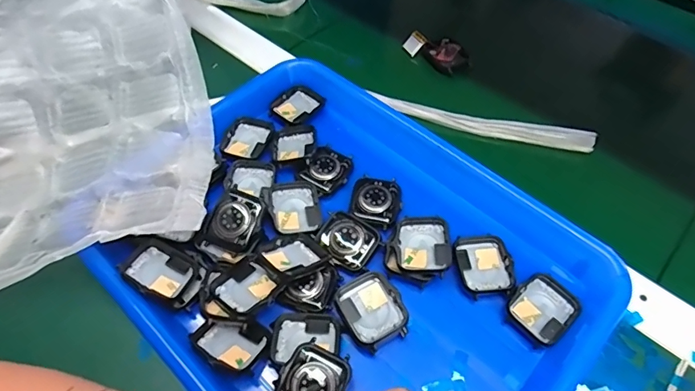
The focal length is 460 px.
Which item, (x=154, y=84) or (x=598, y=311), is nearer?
(x=598, y=311)

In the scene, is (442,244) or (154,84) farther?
(154,84)

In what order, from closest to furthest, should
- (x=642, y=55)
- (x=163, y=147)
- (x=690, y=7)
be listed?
(x=163, y=147) < (x=690, y=7) < (x=642, y=55)

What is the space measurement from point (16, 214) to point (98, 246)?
10.4 centimetres

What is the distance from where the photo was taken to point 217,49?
18.81 inches

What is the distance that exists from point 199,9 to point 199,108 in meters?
0.17

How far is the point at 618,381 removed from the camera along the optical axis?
0.29 metres

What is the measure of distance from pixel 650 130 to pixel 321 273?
40.09 inches

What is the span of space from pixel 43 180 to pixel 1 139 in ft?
0.17

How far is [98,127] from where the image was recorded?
361 mm

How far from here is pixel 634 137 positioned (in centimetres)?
104.6

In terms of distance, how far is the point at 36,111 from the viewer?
0.36 m

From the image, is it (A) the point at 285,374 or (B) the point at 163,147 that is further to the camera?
(B) the point at 163,147

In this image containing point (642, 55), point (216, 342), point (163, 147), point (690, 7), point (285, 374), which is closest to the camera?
point (285, 374)

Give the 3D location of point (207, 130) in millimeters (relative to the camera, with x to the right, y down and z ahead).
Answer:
(-104, -48, 338)

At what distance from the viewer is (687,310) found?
315 mm

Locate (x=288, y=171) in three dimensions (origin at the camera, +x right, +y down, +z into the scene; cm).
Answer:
(-4.7, -1.9, 36.6)

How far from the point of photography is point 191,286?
1.020 ft

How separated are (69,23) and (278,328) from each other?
0.29 metres

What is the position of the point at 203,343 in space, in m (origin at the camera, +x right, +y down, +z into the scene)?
(-0.091, 0.094, 0.290)

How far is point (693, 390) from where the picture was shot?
11.27 inches

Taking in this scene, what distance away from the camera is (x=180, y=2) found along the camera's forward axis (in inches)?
17.02

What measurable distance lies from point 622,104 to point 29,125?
1.14 m
